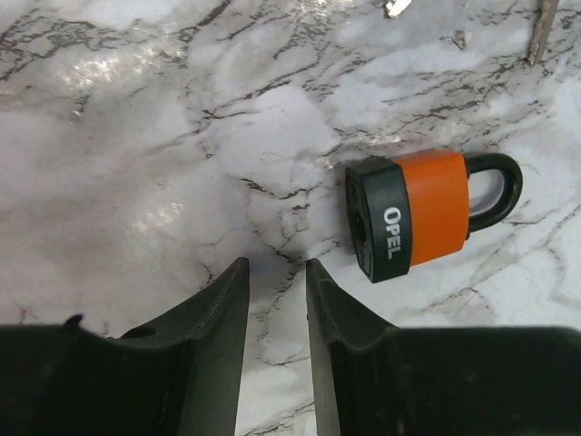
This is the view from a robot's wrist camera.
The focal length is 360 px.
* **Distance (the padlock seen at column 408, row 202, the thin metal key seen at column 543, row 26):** 3.2 inches
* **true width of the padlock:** 1.6 inches
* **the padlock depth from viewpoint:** 4.9 inches
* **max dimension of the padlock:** 2.9 inches
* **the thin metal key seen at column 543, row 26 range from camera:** 5.0 inches
